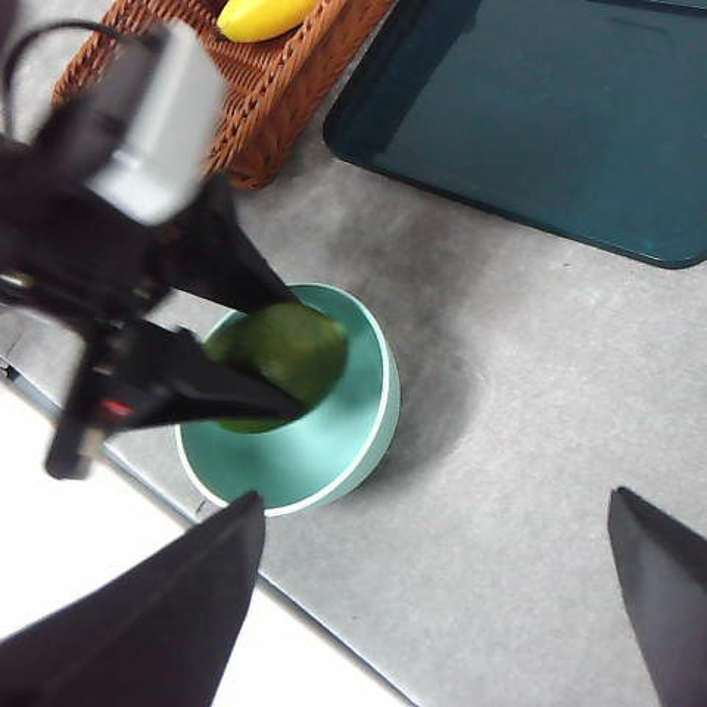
Horizontally, the bowl at (352, 427) is offset from the gripper to the left.
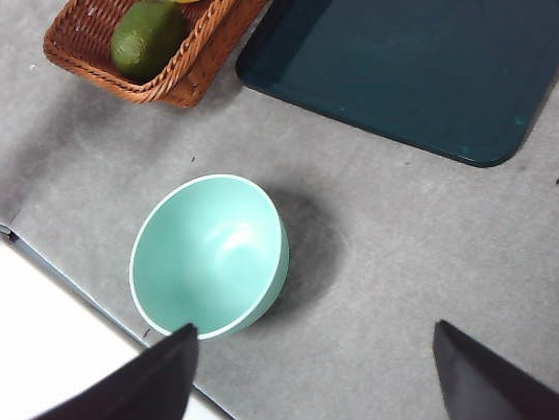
Horizontally, the avocado is offset from the gripper to the left.
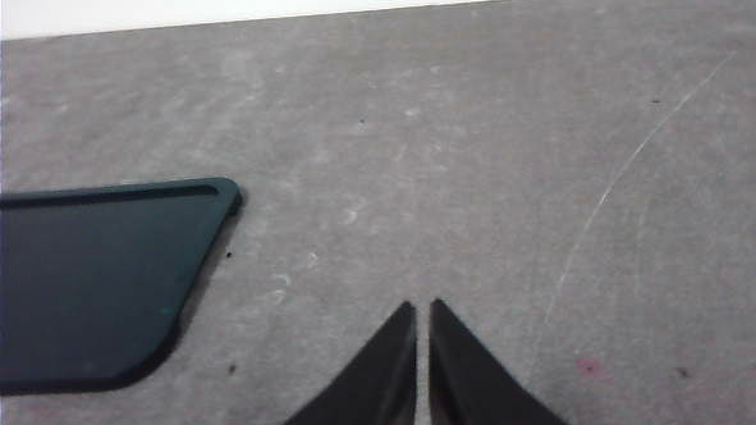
Horizontally, the flat black tray at (91, 279) is offset from the gripper to the left.
